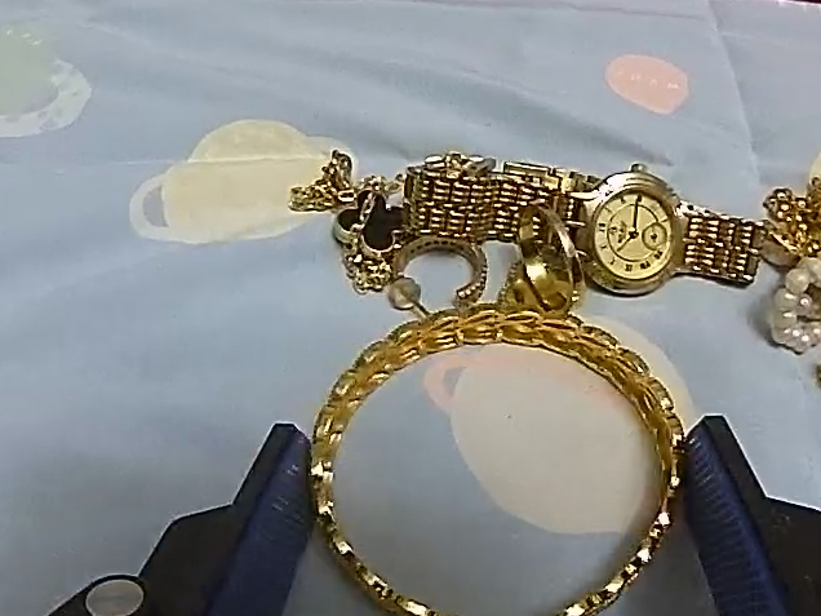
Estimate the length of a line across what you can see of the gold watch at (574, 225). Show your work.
Physical span ≈ 6.7 cm
Opposite edges: (407, 216), (760, 236)
Span in the image = √((760 - 407)² + (236 - 216)²) = 354 px
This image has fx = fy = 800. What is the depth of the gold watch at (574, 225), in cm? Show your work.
Depth = focal length · physical span / span in the image = 800 · 6.7 / 354 = 15.1 cm
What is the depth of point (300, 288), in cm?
14.2
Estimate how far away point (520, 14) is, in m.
0.189
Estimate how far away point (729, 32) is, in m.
0.194
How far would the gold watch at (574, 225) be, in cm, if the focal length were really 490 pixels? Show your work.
Depth = focal length · physical span / span in the image = 490 · 6.7 / 354 = 9.3 cm
